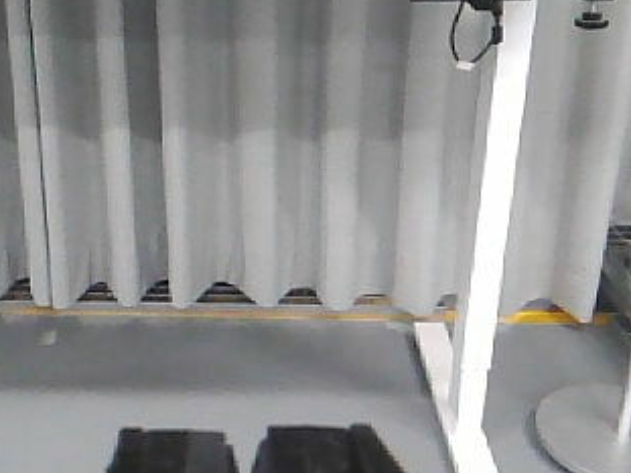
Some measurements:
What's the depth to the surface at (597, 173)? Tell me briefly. I'd estimate 193 cm.
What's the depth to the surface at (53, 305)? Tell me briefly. I'd estimate 199 cm.
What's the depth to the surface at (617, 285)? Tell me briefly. I'd estimate 207 cm.
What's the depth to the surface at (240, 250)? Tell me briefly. I'd estimate 202 cm.
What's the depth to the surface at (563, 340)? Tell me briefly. I'd estimate 204 cm.
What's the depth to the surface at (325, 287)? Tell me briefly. I'd estimate 204 cm.
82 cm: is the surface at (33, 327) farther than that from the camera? Yes
